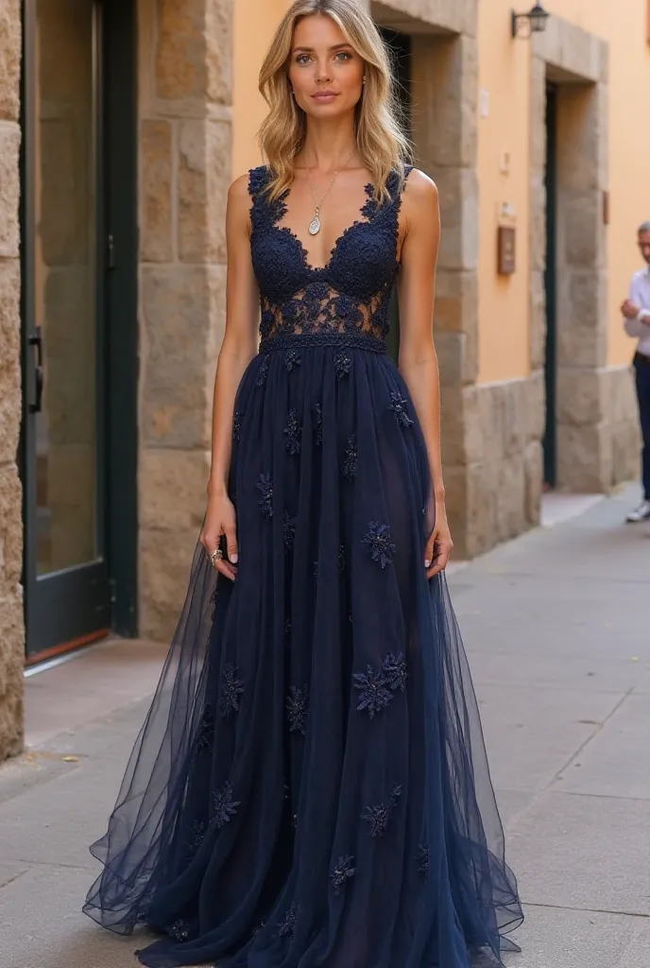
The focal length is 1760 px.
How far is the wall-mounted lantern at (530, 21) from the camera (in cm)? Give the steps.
Edge pixels: (539, 0), (512, 37)
Actual size ≈ 28.4 cm
Size in pixels = sqrt((539 - 512)^2 + (37 - 0)^2) = 46 px
Depth = focal length * actual size / size in pixels = 1760 * 28.4 / 46 = 1086.6 cm
